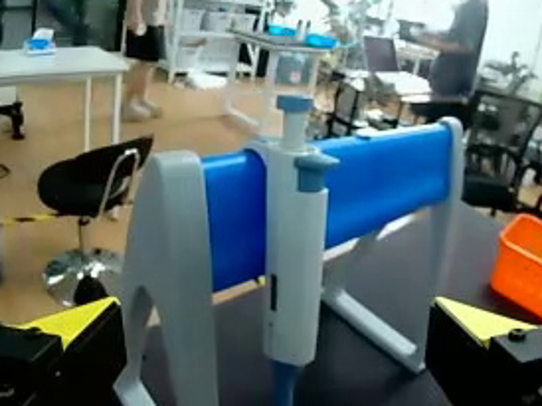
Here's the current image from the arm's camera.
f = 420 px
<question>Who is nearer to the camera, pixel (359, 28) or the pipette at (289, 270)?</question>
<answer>the pipette at (289, 270)</answer>
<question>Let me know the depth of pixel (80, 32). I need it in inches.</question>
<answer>approximately 196.3 inches</answer>
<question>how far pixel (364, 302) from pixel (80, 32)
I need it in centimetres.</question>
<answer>approximately 575.3 centimetres</answer>
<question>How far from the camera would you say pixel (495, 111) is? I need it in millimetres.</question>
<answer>approximately 2273 millimetres</answer>
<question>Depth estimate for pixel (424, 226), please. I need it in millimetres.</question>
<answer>approximately 742 millimetres</answer>
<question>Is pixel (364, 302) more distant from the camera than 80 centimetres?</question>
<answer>no</answer>
